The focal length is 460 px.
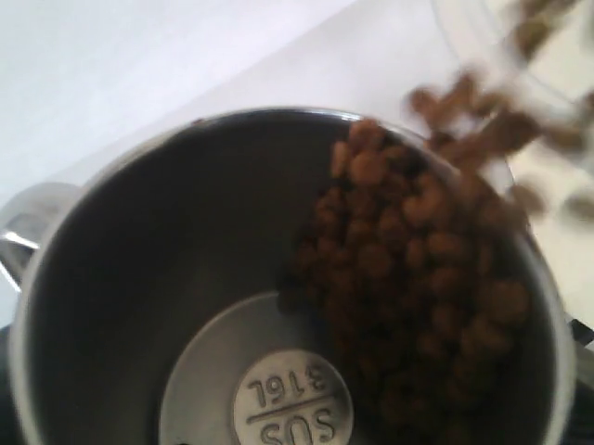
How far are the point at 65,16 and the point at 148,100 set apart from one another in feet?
0.25

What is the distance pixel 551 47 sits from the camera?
32.8 cm

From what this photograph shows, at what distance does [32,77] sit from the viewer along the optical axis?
0.33 m

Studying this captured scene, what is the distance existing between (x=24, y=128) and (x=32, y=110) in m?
0.01

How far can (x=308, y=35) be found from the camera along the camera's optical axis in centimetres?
36.4

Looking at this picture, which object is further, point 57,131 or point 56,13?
point 57,131

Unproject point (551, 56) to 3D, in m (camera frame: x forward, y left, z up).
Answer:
(0.335, -0.186, 0.106)

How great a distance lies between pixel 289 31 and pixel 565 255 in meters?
0.39

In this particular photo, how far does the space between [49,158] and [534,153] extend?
1.369 ft

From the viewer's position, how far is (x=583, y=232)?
0.45 metres

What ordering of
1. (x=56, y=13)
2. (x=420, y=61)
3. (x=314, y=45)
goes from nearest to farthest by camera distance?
(x=56, y=13) < (x=314, y=45) < (x=420, y=61)

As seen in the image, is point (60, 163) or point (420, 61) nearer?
point (60, 163)

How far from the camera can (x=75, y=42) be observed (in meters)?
0.33

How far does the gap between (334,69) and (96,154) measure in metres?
0.20

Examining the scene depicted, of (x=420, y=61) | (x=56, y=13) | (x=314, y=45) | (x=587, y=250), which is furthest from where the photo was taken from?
(x=587, y=250)

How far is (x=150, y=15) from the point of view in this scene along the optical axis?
332mm

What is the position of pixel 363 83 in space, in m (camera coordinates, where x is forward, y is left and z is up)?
(0.390, -0.058, 0.100)

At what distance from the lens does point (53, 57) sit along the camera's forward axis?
327mm

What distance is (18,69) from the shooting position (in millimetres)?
324

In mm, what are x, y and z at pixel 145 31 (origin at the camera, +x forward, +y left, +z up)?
(335, 109, 124)

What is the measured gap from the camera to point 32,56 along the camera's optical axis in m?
0.32

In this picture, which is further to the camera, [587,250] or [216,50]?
[587,250]

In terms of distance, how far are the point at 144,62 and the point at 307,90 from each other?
128mm
